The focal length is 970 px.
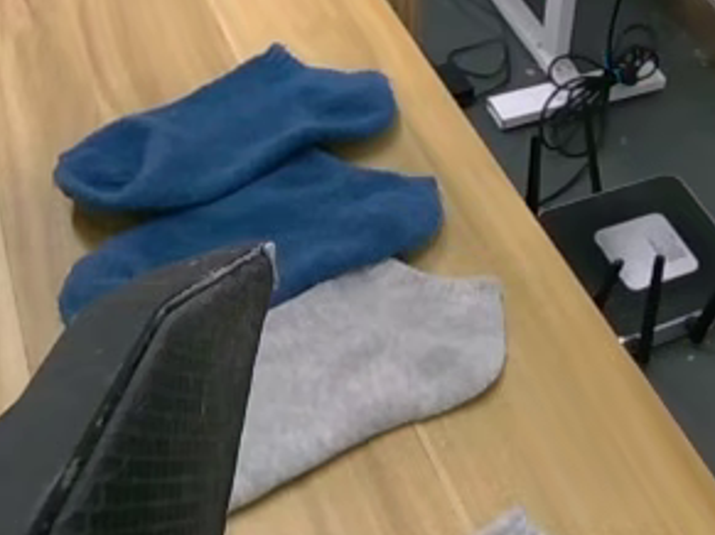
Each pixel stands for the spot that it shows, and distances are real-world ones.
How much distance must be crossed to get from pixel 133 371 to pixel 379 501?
340 mm

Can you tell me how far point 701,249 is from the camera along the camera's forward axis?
1228 mm

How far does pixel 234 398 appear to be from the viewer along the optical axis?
100 millimetres

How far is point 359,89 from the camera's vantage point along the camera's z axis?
1.772ft

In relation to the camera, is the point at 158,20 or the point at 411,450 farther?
the point at 158,20

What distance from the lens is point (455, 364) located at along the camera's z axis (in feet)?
1.44

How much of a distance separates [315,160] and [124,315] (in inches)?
17.27

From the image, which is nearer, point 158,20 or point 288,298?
point 288,298

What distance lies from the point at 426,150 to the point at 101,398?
0.47m

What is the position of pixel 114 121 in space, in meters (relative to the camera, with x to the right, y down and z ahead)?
(-0.127, -0.079, 0.530)

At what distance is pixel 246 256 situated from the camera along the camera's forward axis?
0.340 ft

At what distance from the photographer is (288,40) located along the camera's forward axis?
0.61 m

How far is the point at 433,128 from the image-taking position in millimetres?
547

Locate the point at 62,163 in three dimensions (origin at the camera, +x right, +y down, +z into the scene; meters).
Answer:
(-0.148, -0.055, 0.515)

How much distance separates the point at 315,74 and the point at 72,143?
13.8cm

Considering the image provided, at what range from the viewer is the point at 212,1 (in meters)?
0.65

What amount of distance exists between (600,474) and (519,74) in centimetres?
117.6

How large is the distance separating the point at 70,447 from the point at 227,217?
0.42 m

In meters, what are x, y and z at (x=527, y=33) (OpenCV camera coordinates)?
(0.275, -0.383, 1.517)

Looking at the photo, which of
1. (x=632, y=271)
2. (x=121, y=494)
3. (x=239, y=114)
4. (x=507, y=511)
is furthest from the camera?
(x=632, y=271)

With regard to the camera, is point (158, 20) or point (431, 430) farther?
point (158, 20)

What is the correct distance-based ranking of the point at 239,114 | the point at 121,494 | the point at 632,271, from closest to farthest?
the point at 121,494, the point at 239,114, the point at 632,271

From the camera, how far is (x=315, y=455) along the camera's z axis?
41.4cm
